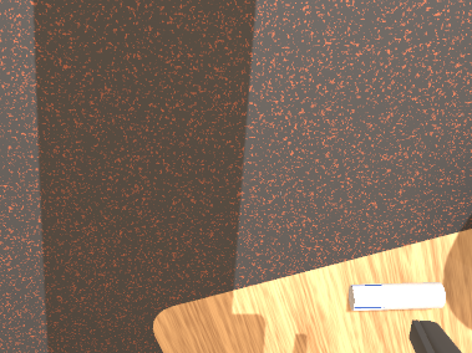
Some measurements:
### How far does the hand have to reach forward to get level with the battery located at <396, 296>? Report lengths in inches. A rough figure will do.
5 inches

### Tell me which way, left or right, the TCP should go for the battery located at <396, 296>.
Right

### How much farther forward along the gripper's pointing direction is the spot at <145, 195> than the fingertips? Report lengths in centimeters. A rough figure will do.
14 centimeters

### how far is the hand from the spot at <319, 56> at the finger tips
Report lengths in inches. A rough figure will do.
6 inches

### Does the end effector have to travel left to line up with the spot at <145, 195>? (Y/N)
Y

